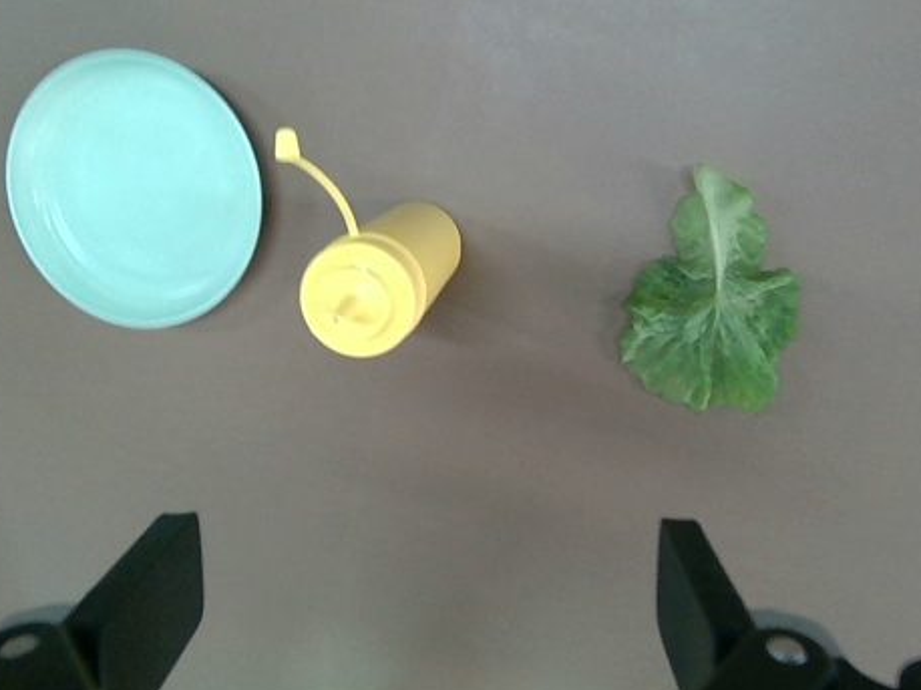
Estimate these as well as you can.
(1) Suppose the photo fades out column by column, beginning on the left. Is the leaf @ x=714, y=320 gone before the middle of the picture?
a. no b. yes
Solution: a. no
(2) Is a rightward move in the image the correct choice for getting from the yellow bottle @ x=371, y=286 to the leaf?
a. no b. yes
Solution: b. yes
